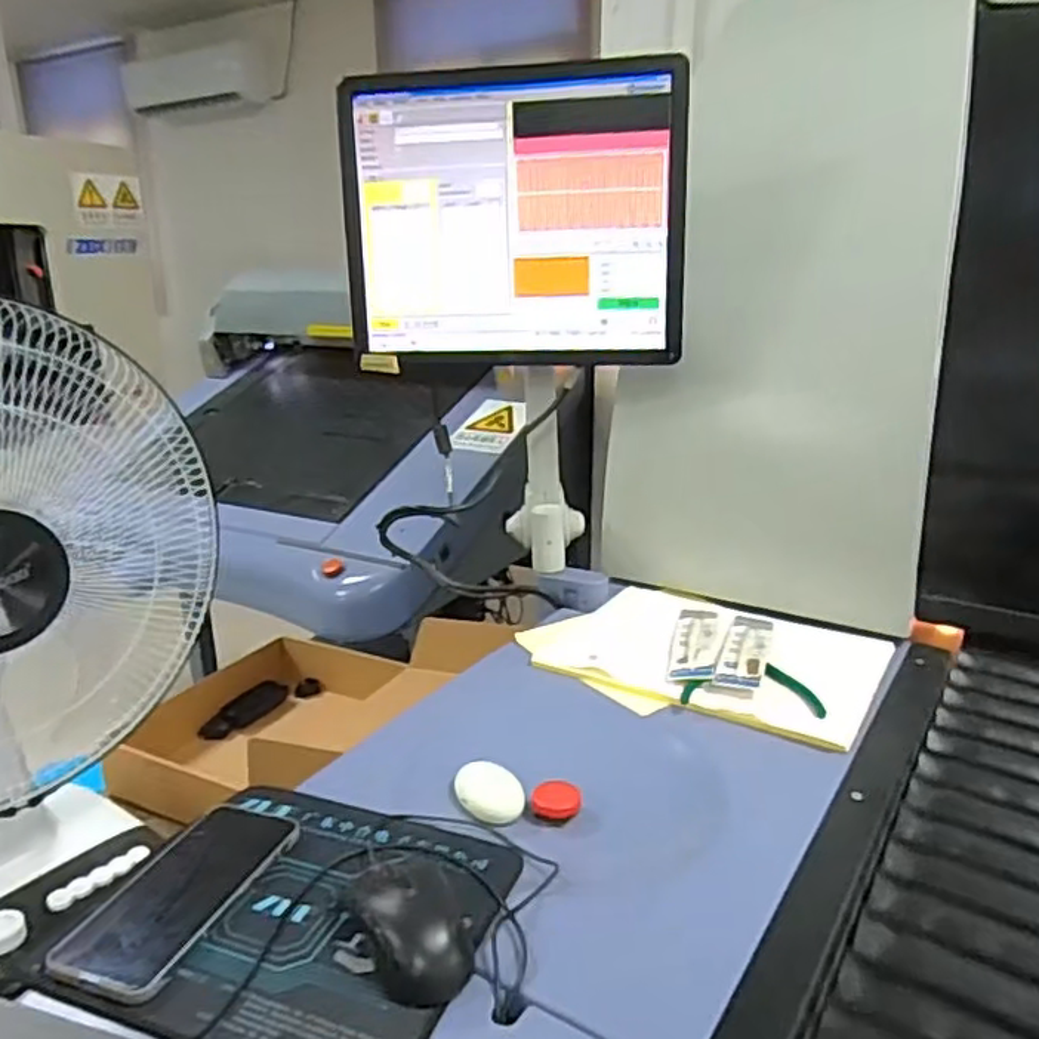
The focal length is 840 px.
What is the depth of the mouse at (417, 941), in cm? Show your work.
Edge pixels: (381, 860), (445, 1005)
Real size parallel to the image plane ≈ 9.5 cm
Apparent size = √((445 - 381)² + (1005 - 860)²) = 158 px
Distance from the camera = focal length · real size / apparent size = 840 · 9.5 / 158 = 50.5 cm
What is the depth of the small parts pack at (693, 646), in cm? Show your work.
Edge pixels: (700, 609), (687, 682)
Real size parallel to the image plane ≈ 7.8 cm
Apparent size = √((700 - 687)² + (682 - 609)²) = 74 px
Distance from the camera = focal length · real size / apparent size = 840 · 7.8 / 74 = 88.5 cm
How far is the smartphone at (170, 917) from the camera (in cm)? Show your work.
Edge pixels: (87, 991), (277, 817)
Real size parallel to the image plane ≈ 16.6 cm
Apparent size = √((277 - 87)² + (991 - 817)²) = 258 px
Distance from the camera = focal length · real size / apparent size = 840 · 16.6 / 258 = 54.0 cm
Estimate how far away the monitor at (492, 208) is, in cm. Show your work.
Edge pixels: (343, 208), (687, 208)
Real size parallel to the image plane ≈ 37.3 cm
Apparent size = 687 - 343 = 344 px
Distance from the camera = focal length · real size / apparent size = 840 · 37.3 / 344 = 91.1 cm
